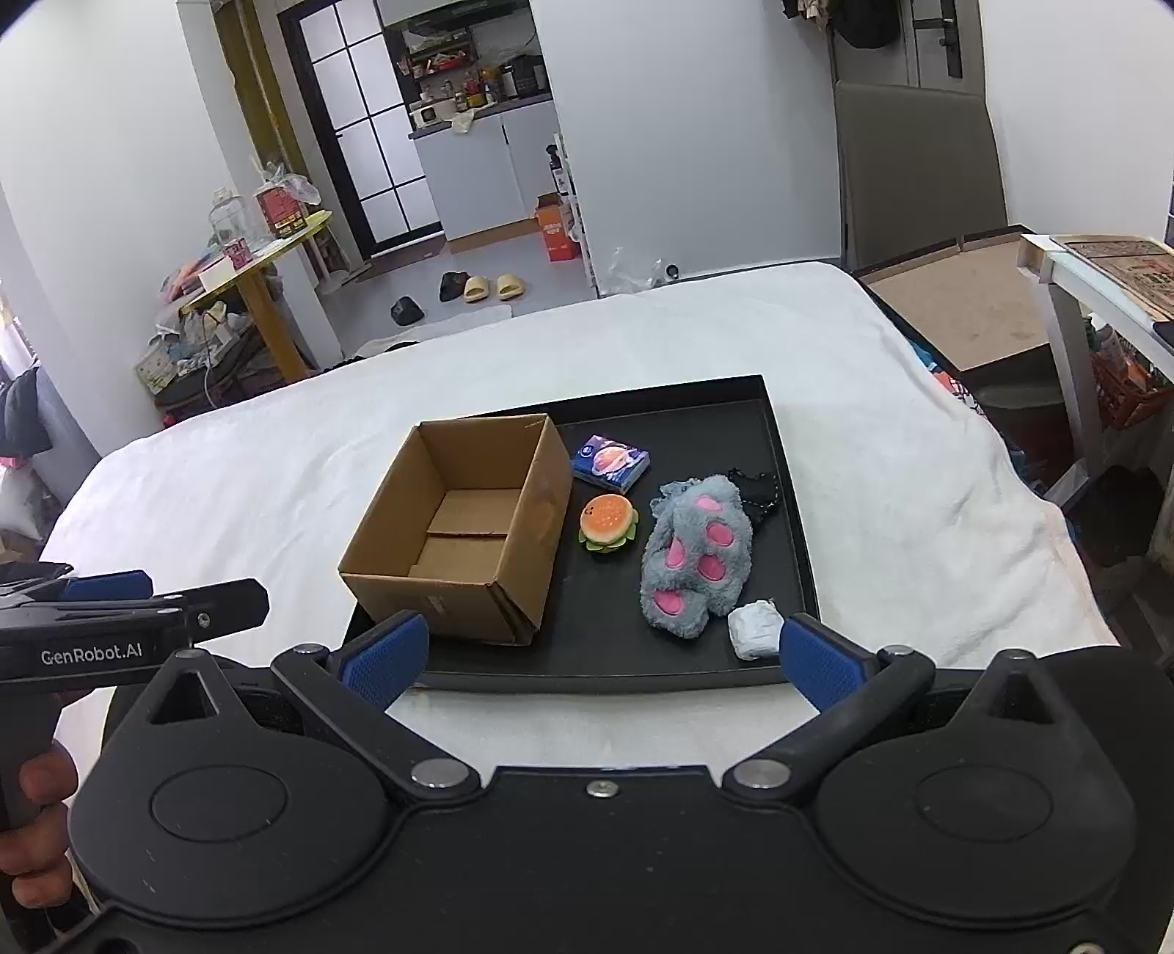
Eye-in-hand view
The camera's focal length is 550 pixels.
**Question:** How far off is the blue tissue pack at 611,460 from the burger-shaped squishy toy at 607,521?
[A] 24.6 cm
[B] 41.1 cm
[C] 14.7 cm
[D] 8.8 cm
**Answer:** D

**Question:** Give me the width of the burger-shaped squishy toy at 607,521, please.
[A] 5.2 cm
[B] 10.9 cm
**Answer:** A

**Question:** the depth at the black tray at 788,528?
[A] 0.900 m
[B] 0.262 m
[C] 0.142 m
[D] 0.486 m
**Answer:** D

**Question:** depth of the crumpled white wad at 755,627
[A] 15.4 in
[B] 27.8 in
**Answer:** A

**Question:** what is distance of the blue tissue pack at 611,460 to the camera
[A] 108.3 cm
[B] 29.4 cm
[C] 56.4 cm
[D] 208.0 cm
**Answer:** C

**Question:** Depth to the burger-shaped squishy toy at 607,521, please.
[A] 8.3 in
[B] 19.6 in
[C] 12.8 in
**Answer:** B

